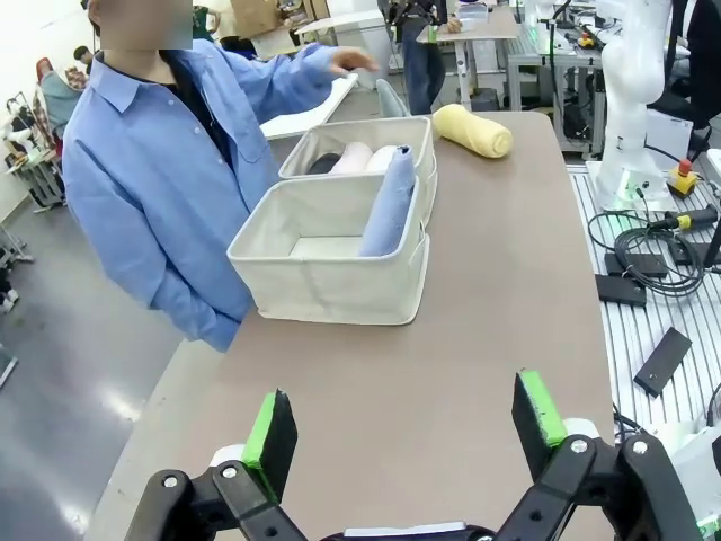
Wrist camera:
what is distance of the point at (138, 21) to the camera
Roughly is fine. That's 47 cm.
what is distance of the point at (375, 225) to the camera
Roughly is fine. That's 63 cm.
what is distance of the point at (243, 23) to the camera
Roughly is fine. That's 338 cm.
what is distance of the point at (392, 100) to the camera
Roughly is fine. That's 90 cm.
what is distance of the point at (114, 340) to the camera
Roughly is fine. That's 215 cm.
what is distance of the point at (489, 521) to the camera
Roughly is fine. That's 39 cm.
